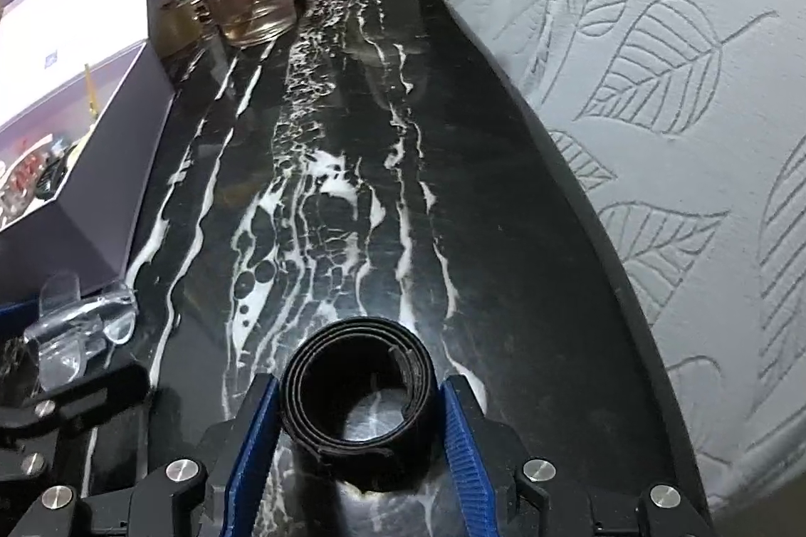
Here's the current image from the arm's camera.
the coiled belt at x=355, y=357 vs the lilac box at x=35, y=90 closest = coiled belt
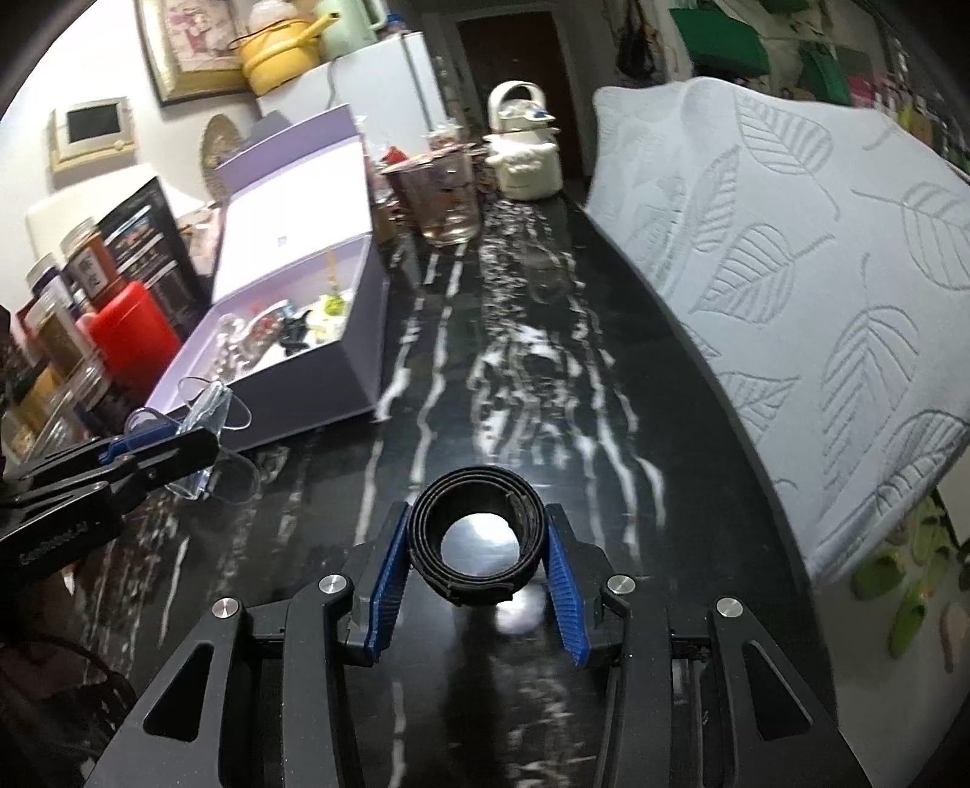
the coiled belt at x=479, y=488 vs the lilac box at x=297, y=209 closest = coiled belt
